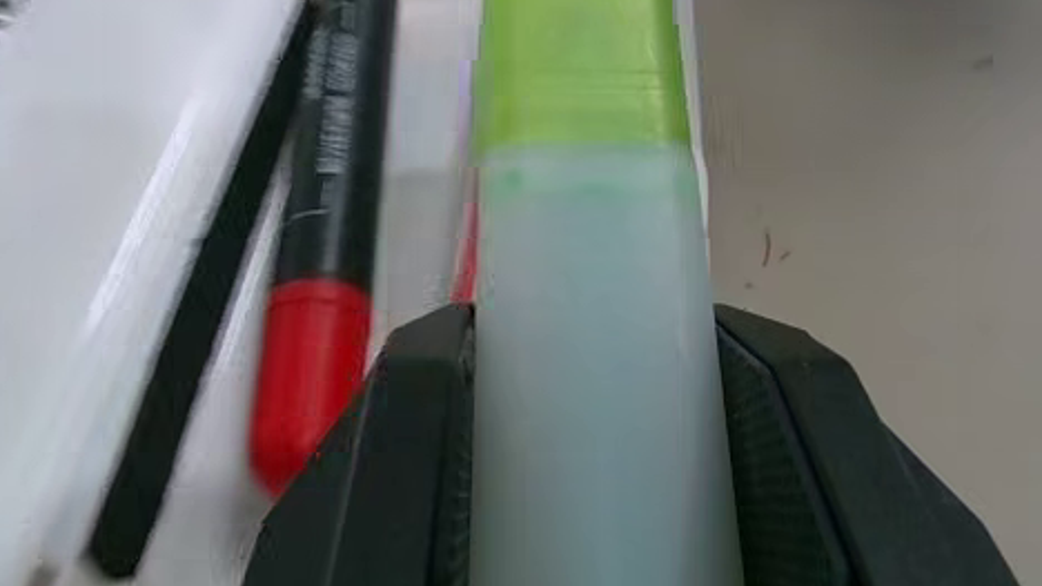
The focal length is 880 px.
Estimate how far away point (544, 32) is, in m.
0.105
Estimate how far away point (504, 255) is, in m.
0.092
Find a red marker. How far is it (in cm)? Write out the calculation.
Location: (319, 306)
Edge pixels: (283, 224), (374, 237)
Apparent size = sqrt((374 - 283)^2 + (237 - 224)^2) = 92 px
Actual size: about 1.5 cm
Distance from the camera = focal length * actual size / apparent size = 880 * 1.5 / 92 = 14.3 cm
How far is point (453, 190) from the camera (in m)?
0.169
